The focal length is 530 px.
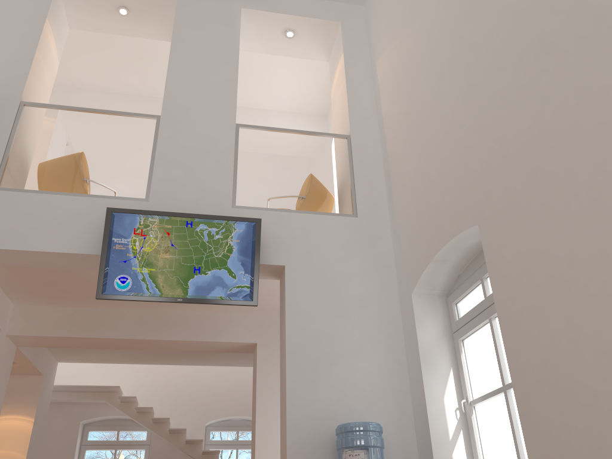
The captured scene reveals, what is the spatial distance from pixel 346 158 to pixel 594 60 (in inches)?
133

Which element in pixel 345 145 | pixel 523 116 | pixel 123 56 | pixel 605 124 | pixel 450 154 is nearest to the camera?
pixel 605 124

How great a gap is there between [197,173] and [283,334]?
1872 millimetres

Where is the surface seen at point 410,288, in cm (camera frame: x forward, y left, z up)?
(488, -96, -55)

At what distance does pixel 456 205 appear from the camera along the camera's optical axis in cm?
408

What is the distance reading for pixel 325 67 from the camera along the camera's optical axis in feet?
27.0

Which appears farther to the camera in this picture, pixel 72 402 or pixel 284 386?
pixel 72 402

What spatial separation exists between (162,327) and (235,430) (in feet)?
14.8

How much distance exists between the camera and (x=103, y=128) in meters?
5.49

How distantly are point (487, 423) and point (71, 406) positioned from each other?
27.3ft

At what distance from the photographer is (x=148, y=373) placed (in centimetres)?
1051

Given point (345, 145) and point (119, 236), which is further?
point (345, 145)

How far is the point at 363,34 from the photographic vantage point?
6.96 m

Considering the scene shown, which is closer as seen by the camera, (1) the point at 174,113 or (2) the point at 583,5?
(2) the point at 583,5

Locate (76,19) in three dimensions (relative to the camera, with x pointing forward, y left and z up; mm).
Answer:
(6847, 2969, 2714)

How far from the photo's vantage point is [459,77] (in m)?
4.18

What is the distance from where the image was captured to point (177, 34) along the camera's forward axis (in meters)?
6.32

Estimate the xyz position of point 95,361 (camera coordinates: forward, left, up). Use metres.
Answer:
(9.15, 3.64, -2.27)

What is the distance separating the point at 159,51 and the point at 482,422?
657 centimetres

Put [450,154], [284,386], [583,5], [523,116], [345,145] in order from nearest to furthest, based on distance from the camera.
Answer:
1. [583,5]
2. [523,116]
3. [450,154]
4. [284,386]
5. [345,145]

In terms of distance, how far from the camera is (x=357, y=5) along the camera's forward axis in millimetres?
7226

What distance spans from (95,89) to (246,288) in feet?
17.8

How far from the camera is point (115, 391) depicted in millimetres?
9528
